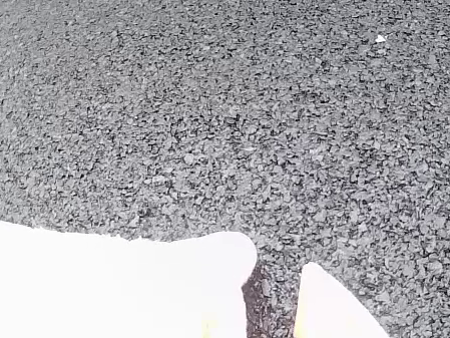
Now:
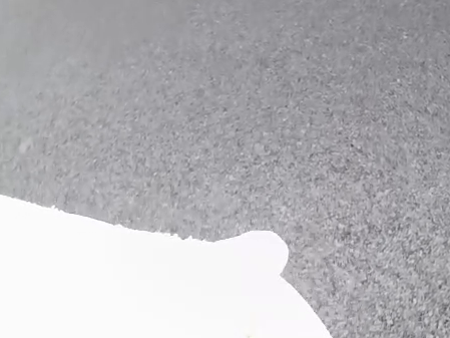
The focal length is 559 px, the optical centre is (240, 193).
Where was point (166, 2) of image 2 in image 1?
out of view
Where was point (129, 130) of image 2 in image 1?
out of view
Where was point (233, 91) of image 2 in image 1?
out of view
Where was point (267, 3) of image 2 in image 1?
out of view
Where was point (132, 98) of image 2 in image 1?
out of view
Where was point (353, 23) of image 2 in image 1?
[107, 26]
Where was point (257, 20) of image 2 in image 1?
out of view
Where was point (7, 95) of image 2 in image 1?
out of view
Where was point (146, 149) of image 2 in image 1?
out of view
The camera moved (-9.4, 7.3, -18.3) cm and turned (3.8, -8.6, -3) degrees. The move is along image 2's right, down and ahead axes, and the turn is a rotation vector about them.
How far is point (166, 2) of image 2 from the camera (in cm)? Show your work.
Same point in image 1: out of view, so can't triangulate
Depth by eye ≈ 46.6 cm
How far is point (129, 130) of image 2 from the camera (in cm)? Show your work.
Same point in image 1: out of view, so can't triangulate
Depth by eye ≈ 37.9 cm
